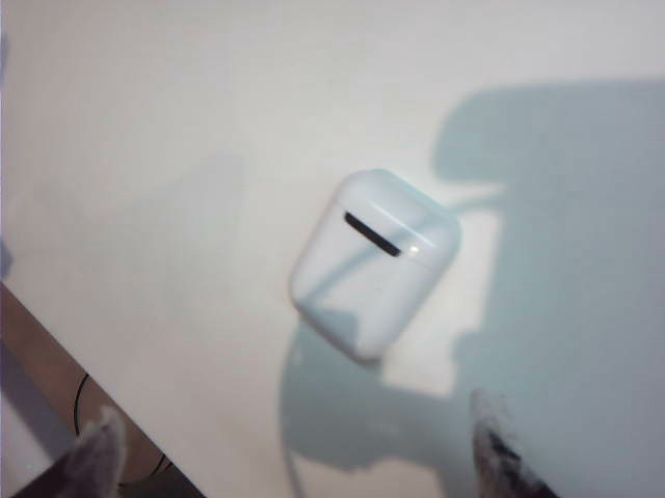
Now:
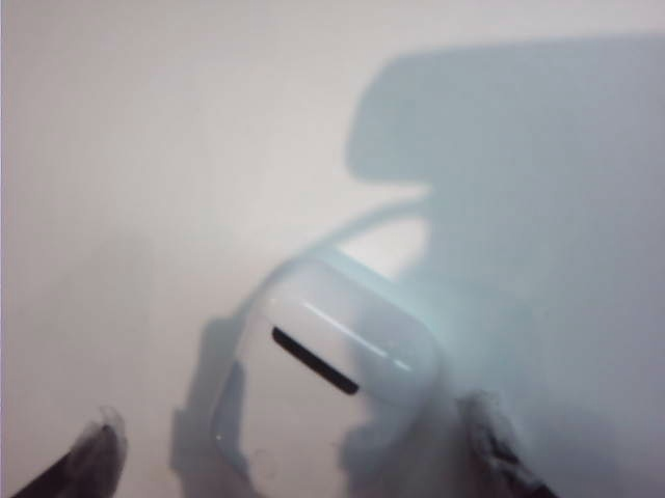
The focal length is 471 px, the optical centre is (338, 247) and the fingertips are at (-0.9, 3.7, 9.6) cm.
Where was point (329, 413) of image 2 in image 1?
[378, 268]
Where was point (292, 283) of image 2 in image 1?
[362, 184]
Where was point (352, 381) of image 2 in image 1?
[398, 248]
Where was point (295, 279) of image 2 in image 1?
[364, 181]
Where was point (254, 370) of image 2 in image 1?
[327, 239]
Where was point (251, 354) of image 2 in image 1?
[327, 228]
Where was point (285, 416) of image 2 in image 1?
[346, 270]
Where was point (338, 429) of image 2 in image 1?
[383, 279]
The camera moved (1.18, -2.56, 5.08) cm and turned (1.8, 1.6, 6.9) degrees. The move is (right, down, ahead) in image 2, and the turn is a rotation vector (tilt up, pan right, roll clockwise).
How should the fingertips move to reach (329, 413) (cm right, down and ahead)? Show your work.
Same point in image 1: (378, 268)
Lens distortion: small
Without the rotation = (378, 268) rotated by (-1.8, -1.6, -6.9) degrees = (368, 279)
Shift in y = 279 - 413 = -134 px
Pixels from centre = 279 - 247 = 32 px
Depth = (focal length · move down - pixels from centre · move ahead) / shift = (471 · (-2.56) - 32 · 5.08) / (-134) = (-1205.76 - 162.56) / (-134) = -1368.32 / (-134) = 10.2 cm
Right of the camera = (x - centre x) · depth / focal length = (329 - 338) · 10.2 / 471 = -0.2 cm
Down from the camera = (y - centre y) · depth / focal length = (413 - 247) · 10.2 / 471 = 3.6 cm
From the fingertips = (right, down, depth) - fingertips = (-0.2, 3.6, 10.2) - (-0.9, 3.7, 9.6) = (0.7, -0.1, 0.6) cm
Between the fingers? maybe
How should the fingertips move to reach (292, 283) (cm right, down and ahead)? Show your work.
Same point in image 1: (362, 184)
Lens distortion: small
Without the rotation = (362, 184) rotated by (-1.8, -1.6, -6.9) degrees = (342, 197)
Shift in y = 197 - 283 = -86 px
Pixels from centre = 197 - 247 = -50 px
Depth = (focal length · move down - pixels from centre · move ahead) / shift = (471 · (-2.56) - (-50) · 5.08) / (-86) = (-1205.76 - (-254)) / (-86) = -951.76 / (-86) = 11.1 cm
Right of the camera = (x - centre x) · depth / focal length = (292 - 338) · 11.1 / 471 = -1.1 cm
Down from the camera = (y - centre y) · depth / focal length = (283 - 247) · 11.1 / 471 = 0.8 cm
From the fingertips = (right, down, depth) - fingertips = (-1.1, 0.8, 11.1) - (-0.9, 3.7, 9.6) = (-0.2, -2.9, 1.5) cm
Between the fingers? no
